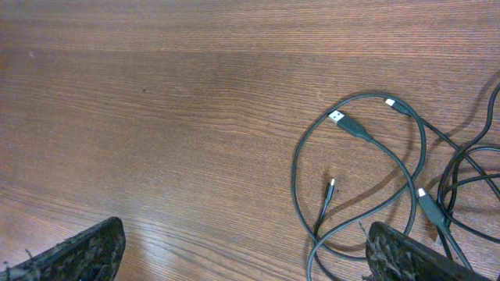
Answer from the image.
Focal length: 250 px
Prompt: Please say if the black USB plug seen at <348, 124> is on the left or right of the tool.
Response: right

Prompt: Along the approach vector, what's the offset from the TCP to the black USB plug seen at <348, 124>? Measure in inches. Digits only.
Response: 7.1

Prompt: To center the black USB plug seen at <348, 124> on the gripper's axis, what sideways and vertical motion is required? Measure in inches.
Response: right: 4.1 and down: 1.0

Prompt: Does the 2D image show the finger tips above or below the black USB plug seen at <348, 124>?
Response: below

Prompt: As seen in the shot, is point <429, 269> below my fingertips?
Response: yes

